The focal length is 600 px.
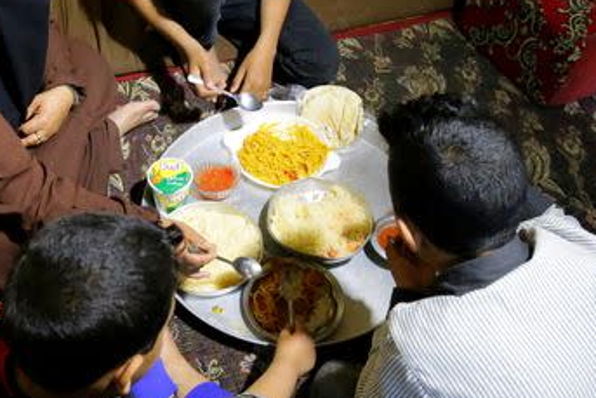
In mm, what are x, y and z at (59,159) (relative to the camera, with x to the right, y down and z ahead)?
(-807, -134, 1936)

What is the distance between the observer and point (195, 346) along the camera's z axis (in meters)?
1.79

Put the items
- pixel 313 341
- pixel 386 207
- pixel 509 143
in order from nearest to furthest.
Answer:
pixel 509 143
pixel 313 341
pixel 386 207

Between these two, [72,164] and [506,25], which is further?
[506,25]

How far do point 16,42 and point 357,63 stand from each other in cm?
159

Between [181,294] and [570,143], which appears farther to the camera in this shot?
[570,143]

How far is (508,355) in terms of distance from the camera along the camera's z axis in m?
1.15

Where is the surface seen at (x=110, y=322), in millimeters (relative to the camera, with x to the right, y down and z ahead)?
(-285, 185, 876)

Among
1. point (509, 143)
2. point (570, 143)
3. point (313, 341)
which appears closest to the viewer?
point (509, 143)

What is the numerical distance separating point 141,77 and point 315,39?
766 mm

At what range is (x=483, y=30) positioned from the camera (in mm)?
2820

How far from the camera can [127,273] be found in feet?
2.98

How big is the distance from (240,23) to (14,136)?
4.26 feet

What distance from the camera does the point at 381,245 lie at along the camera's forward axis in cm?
175

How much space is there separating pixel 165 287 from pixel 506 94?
217cm

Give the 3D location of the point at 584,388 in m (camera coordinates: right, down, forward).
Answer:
(0.52, 0.35, 1.18)

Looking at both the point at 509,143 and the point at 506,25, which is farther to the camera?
the point at 506,25

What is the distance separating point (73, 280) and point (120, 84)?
1814 millimetres

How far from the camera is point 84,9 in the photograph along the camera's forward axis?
8.84 feet

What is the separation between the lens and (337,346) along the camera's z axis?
1757 mm

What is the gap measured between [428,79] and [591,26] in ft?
2.08

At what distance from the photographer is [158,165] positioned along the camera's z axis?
1.82 m

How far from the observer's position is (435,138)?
117 centimetres
